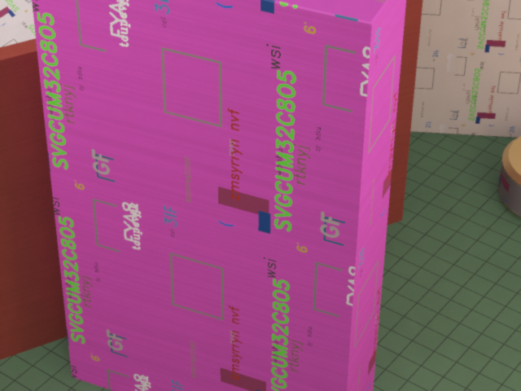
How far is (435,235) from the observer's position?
0.982 metres

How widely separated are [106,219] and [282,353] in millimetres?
126

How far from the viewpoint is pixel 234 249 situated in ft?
2.434

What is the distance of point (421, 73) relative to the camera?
105.0cm

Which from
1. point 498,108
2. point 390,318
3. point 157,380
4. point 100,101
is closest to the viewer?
point 100,101

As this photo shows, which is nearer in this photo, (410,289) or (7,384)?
(7,384)

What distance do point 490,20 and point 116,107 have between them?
0.398 meters

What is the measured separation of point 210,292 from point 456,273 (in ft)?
0.803

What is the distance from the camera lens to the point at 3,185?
80.2 cm

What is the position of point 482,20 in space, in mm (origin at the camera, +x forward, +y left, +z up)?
(1018, -166, 131)

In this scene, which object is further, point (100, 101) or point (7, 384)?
point (7, 384)

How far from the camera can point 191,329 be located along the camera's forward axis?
79.3cm

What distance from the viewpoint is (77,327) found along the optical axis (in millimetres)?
835

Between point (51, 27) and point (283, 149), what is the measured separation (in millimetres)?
137

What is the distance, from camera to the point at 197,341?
79.7 centimetres

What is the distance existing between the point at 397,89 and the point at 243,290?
145 millimetres

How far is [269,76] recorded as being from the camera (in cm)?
66.4

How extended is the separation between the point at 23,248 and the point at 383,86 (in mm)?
277

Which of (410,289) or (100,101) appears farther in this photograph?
(410,289)

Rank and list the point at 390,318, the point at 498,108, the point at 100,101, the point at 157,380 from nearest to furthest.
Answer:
the point at 100,101 < the point at 157,380 < the point at 390,318 < the point at 498,108

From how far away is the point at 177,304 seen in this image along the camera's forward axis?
2.579ft

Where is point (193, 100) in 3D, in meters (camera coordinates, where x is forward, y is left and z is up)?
(0.693, 0.034, 0.048)

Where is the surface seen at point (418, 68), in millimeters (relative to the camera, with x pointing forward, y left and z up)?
(1048, -121, 98)
